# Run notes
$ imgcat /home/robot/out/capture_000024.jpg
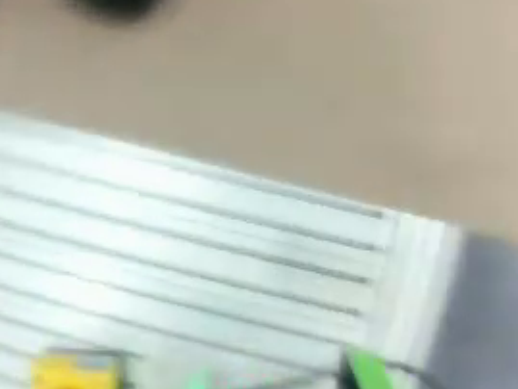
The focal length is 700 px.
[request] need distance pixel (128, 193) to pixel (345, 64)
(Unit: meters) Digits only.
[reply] 0.243
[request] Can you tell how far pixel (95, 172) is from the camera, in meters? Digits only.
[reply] 0.610
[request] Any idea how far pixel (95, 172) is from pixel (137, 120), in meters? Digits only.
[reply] 0.156
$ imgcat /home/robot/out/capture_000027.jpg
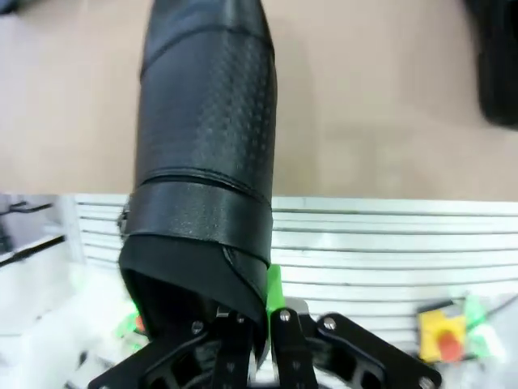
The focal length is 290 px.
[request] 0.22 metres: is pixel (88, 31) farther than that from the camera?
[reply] Yep.
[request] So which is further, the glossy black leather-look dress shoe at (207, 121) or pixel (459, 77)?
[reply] pixel (459, 77)
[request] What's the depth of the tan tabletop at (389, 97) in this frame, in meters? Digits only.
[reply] 0.259
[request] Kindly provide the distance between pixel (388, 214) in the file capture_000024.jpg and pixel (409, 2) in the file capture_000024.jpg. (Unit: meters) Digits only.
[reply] 0.212
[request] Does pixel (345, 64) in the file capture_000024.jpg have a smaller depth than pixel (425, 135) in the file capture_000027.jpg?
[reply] Nope.
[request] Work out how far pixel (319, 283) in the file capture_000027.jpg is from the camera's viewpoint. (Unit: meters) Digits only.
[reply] 0.461
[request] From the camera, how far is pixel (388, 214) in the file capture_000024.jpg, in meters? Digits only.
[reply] 0.617
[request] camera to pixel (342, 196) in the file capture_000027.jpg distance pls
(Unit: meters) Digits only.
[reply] 0.290
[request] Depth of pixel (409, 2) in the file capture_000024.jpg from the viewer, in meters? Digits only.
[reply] 0.466
